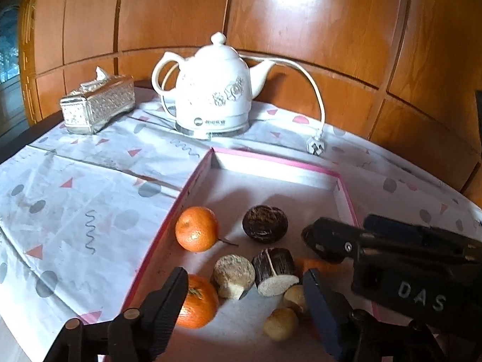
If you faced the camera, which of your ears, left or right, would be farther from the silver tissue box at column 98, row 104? Left.
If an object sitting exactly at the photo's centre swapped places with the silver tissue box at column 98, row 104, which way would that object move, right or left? Left.
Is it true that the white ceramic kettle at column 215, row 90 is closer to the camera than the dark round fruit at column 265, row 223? No.
